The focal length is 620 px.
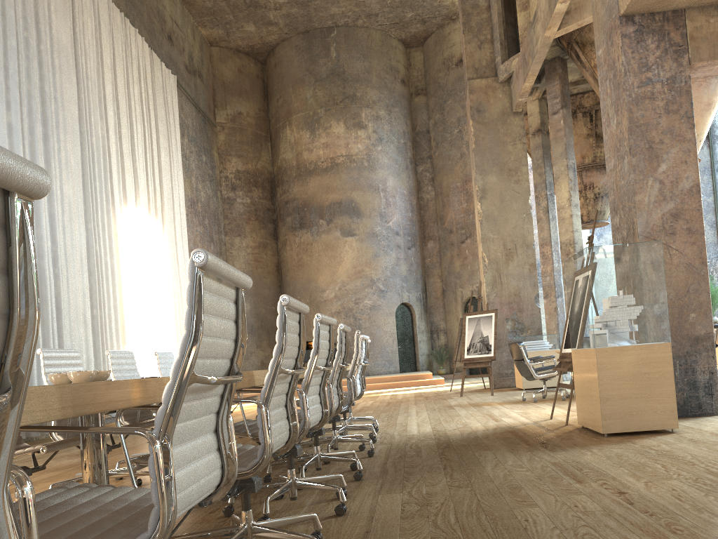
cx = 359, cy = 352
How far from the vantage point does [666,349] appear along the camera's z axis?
4.93 m

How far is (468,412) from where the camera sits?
8110 mm

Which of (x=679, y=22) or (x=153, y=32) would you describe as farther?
(x=153, y=32)

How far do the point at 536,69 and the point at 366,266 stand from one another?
372 inches

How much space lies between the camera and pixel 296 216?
20283mm

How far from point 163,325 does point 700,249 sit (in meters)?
11.3

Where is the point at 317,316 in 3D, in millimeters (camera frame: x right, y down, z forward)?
(-208, -183, 3074)

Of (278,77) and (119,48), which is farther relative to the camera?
(278,77)

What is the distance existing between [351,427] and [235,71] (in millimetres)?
18366

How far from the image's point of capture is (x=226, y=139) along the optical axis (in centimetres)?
2036

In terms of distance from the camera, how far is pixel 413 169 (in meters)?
21.0

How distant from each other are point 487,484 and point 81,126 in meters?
10.7

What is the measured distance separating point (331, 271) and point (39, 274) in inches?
434

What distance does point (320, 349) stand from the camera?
324 centimetres

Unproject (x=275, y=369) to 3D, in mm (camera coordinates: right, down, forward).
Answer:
(-296, 59, 2174)

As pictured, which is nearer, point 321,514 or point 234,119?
point 321,514

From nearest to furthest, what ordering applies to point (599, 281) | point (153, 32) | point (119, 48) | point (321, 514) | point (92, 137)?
point (321, 514) < point (92, 137) < point (119, 48) < point (153, 32) < point (599, 281)

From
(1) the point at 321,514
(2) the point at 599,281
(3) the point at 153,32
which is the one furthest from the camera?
(2) the point at 599,281

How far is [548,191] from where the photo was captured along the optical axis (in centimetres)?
1371

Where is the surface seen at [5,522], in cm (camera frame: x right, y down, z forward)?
(-44, 21, 76)

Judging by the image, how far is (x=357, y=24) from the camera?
64.8 ft

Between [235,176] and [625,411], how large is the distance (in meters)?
17.9

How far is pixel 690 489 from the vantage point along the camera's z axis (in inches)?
120
